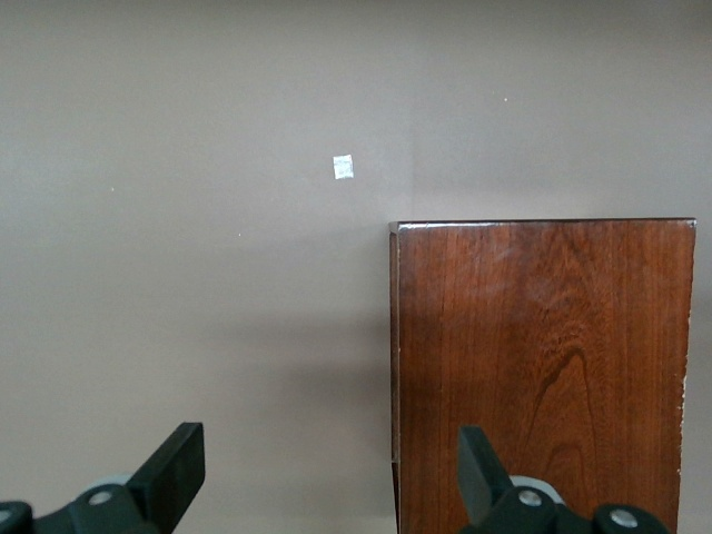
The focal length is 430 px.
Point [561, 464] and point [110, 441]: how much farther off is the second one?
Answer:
225 mm.
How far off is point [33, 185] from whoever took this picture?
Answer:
582 mm.
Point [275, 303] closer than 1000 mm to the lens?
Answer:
Yes.
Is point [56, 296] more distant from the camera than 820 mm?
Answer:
No.
